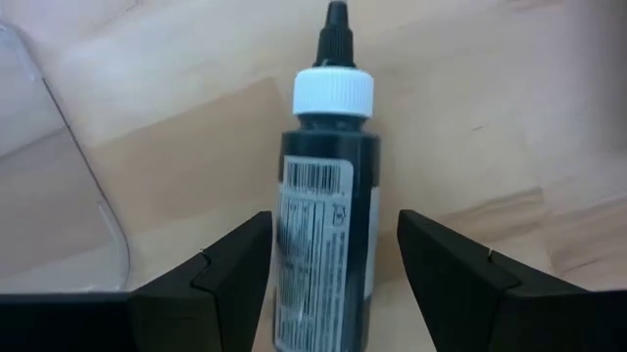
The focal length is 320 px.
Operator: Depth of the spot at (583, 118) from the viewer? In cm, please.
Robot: 13.2 centimetres
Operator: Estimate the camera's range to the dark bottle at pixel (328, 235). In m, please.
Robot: 0.096 metres
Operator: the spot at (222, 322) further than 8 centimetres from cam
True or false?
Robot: false
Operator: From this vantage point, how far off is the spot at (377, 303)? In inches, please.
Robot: 5.9 inches
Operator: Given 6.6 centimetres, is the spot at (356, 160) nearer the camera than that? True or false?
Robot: false
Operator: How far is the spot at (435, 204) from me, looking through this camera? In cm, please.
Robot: 14.3 centimetres
